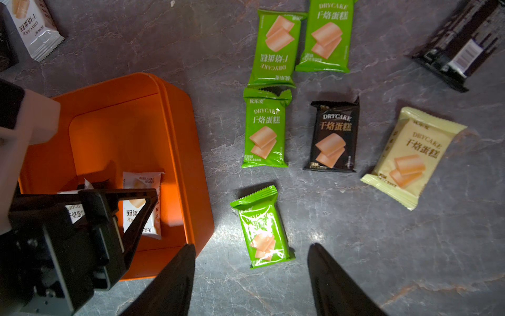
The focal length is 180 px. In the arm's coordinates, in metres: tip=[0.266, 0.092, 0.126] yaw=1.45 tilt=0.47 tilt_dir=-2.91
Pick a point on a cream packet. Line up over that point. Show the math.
Cream packet: at (423, 134)
Spot straight below the gripper: (266, 200)
Gap right in the picture ≈ 0.151 m
Gap up in the picture ≈ 0.069 m
Picture right, in the arm's axes = (cos(yaw), sin(yaw)) = (cos(1.45), sin(1.45)) = (0.121, 0.993)
Picture up, in the arm's axes = (-sin(yaw), cos(yaw)) = (-0.993, 0.121)
Move = gap right × picture right + gap up × picture up = 0.151 × (0.121, 0.993) + 0.069 × (-0.993, 0.121) = (-0.050, 0.158) m
Target = tip + move = (0.266, 0.092) + (-0.050, 0.158) = (0.216, 0.250) m
Length of the move = √((-0.050)² + 0.158²) = 0.166 m
Lined up before the move (within 0.02 m)? 0.166 ≥ 0.02, so no
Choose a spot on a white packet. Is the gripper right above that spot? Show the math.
White packet: at (144, 180)
Spot straight below the gripper: (266, 200)
Gap right in the picture ≈ -0.153 m
Gap up in the picture ≈ 0.015 m
Picture right, in the arm's axes = (cos(yaw), sin(yaw)) = (cos(1.45), sin(1.45)) = (0.121, 0.993)
Picture up, in the arm's axes = (-sin(yaw), cos(yaw)) = (-0.993, 0.121)
Move = gap right × picture right + gap up × picture up = -0.153 × (0.121, 0.993) + 0.015 × (-0.993, 0.121) = (-0.033, -0.150) m
Target = tip + move = (0.266, 0.092) + (-0.033, -0.150) = (0.233, -0.058) m
Length of the move = √((-0.033)² + (-0.150)²) = 0.154 m
Lined up (within 0.02 m)? 0.154 ≥ 0.02, so no
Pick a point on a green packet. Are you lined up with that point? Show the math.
Green packet: at (279, 24)
Spot straight below the gripper: (266, 200)
Gap right in the picture ≈ 0.012 m
Gap up in the picture ≈ 0.174 m
Picture right, in the arm's axes = (cos(yaw), sin(yaw)) = (cos(1.45), sin(1.45)) = (0.121, 0.993)
Picture up, in the arm's axes = (-sin(yaw), cos(yaw)) = (-0.993, 0.121)
Move = gap right × picture right + gap up × picture up = 0.012 × (0.121, 0.993) + 0.174 × (-0.993, 0.121) = (-0.171, 0.033) m
Target = tip + move = (0.266, 0.092) + (-0.171, 0.033) = (0.095, 0.125) m
Length of the move = √((-0.171)² + 0.033²) = 0.174 m
Lined up (within 0.02 m)? 0.174 ≥ 0.02, so no
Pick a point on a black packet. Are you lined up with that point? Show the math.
Black packet: at (337, 116)
Spot straight below the gripper: (266, 200)
Gap right in the picture ≈ 0.070 m
Gap up in the picture ≈ 0.084 m
Picture right, in the arm's axes = (cos(yaw), sin(yaw)) = (cos(1.45), sin(1.45)) = (0.121, 0.993)
Picture up, in the arm's axes = (-sin(yaw), cos(yaw)) = (-0.993, 0.121)
Move = gap right × picture right + gap up × picture up = 0.070 × (0.121, 0.993) + 0.084 × (-0.993, 0.121) = (-0.075, 0.080) m
Target = tip + move = (0.266, 0.092) + (-0.075, 0.080) = (0.191, 0.172) m
Length of the move = √((-0.075)² + 0.080²) = 0.110 m
Lined up (within 0.02 m)? 0.110 ≥ 0.02, so no
